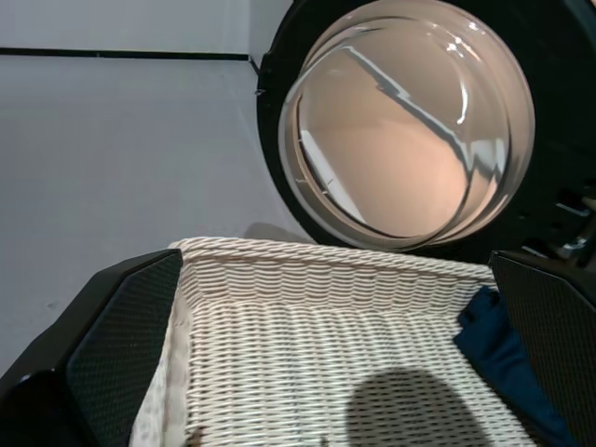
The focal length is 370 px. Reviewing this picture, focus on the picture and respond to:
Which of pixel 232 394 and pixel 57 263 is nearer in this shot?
pixel 232 394

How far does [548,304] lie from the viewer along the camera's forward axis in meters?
0.082

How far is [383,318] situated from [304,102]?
24.8cm

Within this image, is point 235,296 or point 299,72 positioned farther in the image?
point 299,72

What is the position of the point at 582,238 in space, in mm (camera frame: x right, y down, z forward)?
(286, 13, 359)

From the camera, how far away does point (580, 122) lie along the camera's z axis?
31.3cm

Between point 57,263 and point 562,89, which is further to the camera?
point 57,263

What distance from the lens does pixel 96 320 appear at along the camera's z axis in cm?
7.2

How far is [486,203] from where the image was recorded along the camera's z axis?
372mm

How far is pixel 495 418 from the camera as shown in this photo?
0.310m

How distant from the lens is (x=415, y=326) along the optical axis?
1.134 ft

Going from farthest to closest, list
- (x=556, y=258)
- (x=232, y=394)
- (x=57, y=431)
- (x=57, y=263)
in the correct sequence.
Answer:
1. (x=57, y=263)
2. (x=556, y=258)
3. (x=232, y=394)
4. (x=57, y=431)

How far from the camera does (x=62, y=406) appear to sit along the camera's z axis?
0.207 ft

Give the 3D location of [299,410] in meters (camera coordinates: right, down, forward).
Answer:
(0.003, 0.139, 0.274)

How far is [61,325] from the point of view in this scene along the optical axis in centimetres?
7.1

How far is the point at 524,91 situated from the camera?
1.060ft

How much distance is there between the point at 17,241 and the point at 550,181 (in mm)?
891

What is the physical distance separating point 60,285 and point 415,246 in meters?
0.634

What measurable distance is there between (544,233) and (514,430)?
19.4 cm

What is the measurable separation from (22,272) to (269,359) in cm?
62.3

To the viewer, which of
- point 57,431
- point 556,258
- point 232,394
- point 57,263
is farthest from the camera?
point 57,263

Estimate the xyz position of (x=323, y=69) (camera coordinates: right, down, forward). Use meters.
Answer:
(0.030, -0.167, 0.387)
